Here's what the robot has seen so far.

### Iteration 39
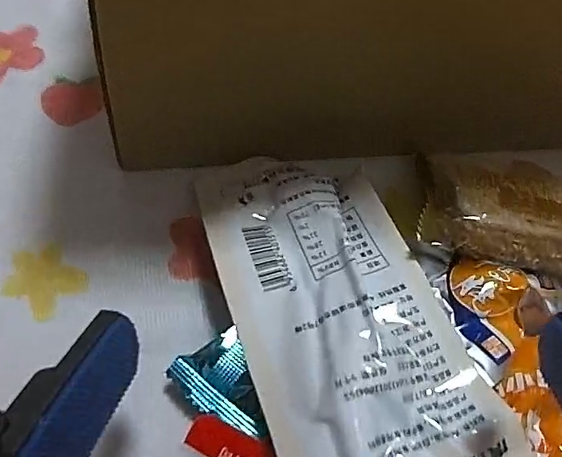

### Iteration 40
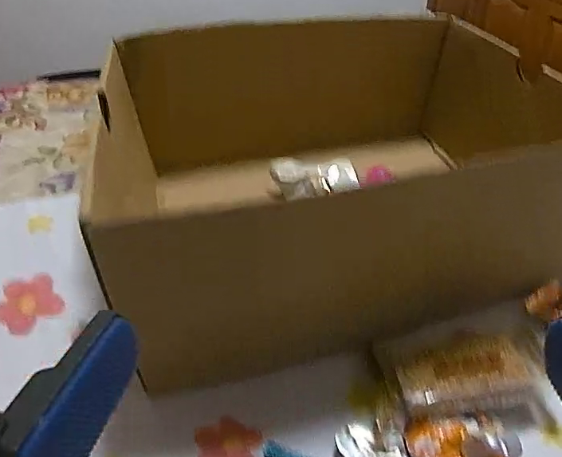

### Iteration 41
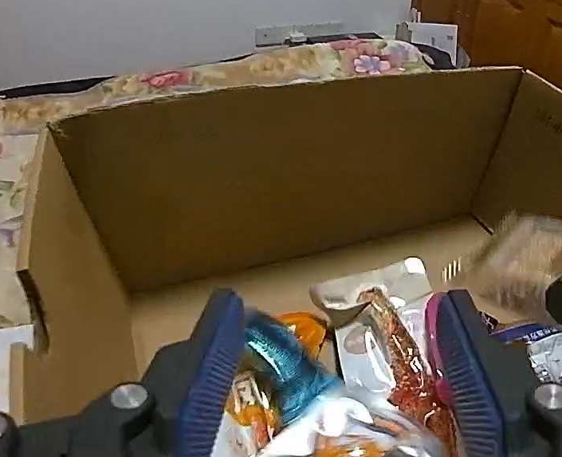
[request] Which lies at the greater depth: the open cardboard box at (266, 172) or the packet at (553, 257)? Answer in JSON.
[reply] {"result": "open cardboard box"}
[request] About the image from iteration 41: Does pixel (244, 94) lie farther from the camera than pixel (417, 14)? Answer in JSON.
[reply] {"result": false}
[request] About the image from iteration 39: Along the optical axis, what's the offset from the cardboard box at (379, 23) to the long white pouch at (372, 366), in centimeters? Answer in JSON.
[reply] {"result_cm": -2.1}
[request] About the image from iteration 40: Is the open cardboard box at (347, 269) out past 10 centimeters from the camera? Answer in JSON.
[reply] {"result": true}
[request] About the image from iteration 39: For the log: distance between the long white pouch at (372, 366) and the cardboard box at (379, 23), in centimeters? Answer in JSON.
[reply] {"result_cm": 10.5}
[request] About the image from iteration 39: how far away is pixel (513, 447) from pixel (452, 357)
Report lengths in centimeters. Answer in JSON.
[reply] {"result_cm": 3.1}
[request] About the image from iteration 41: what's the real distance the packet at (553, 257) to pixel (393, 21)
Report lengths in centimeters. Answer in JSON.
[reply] {"result_cm": 228.5}
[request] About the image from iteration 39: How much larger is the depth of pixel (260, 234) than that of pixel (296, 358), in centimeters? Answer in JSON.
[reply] {"result_cm": 2.7}
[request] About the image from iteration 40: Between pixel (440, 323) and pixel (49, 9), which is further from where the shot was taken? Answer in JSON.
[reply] {"result": "pixel (49, 9)"}
